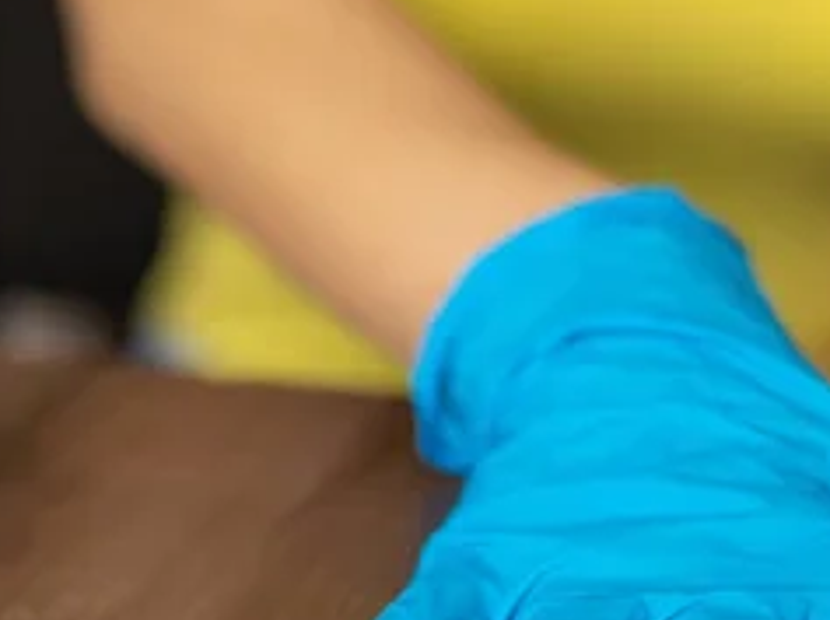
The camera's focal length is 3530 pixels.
Work out how far the blue rubber glove at (681, 569) is from the glove cuff at (572, 306). Use centimeters. No need to be exact. 9
